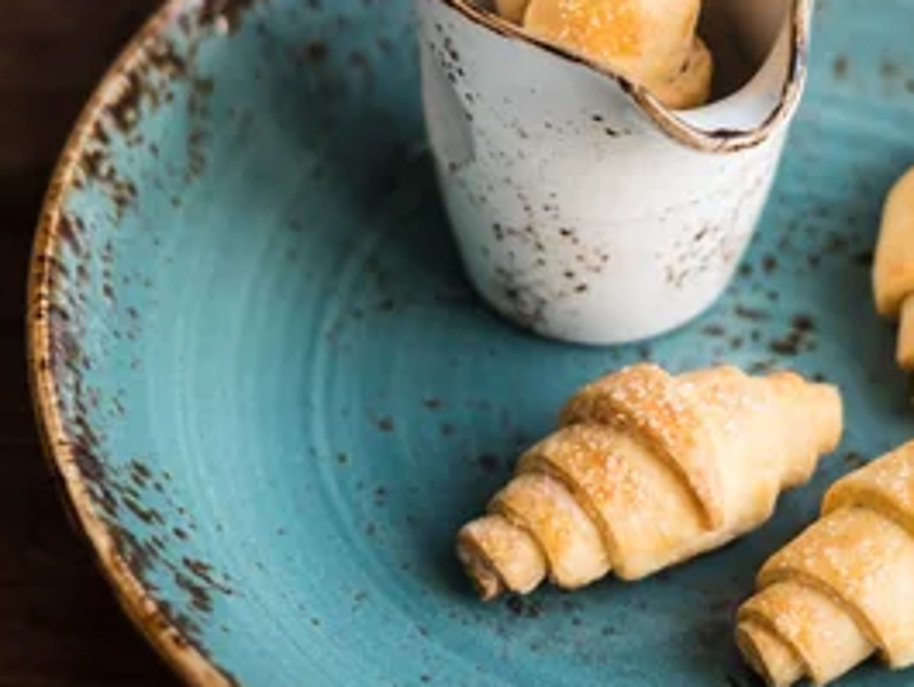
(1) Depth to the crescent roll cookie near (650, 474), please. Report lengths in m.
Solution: Estimated at 0.565 metres.
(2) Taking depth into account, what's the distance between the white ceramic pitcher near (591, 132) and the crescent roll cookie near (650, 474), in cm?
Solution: Looks like 5.4 centimetres.
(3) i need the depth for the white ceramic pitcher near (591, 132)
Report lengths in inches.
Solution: It's roughly 22.6 inches from the lens.
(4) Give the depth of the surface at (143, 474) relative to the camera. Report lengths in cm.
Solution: Approximately 56.7 centimetres.
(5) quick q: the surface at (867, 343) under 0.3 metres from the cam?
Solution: No.
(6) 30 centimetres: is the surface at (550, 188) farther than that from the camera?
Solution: Yes.
